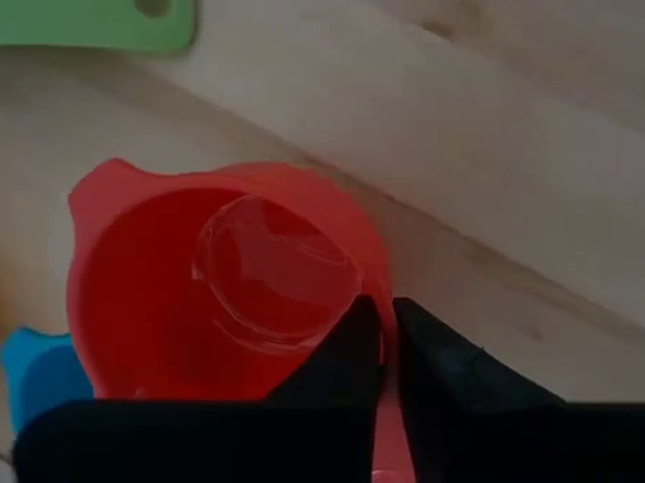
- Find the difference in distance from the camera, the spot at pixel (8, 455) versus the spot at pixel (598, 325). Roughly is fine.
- 10 cm
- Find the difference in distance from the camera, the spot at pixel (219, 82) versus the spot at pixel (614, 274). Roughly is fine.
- 2 cm
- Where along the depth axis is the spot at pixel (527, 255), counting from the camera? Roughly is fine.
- 12 cm
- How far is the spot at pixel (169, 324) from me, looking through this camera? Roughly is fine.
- 13 cm
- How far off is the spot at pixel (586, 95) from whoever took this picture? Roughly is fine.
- 11 cm
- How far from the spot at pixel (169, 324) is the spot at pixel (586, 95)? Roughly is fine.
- 13 cm
